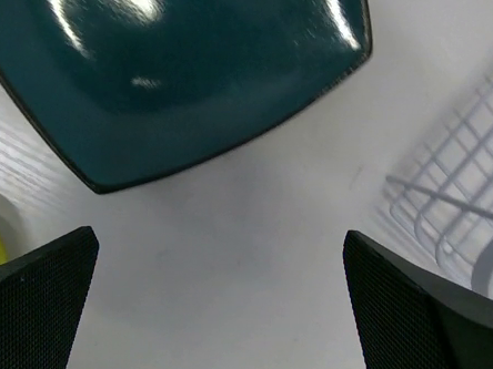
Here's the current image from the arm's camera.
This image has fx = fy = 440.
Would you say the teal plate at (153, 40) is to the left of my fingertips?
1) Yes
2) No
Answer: 1)
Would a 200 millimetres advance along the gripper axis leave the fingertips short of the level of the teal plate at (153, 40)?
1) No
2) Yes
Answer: 1)
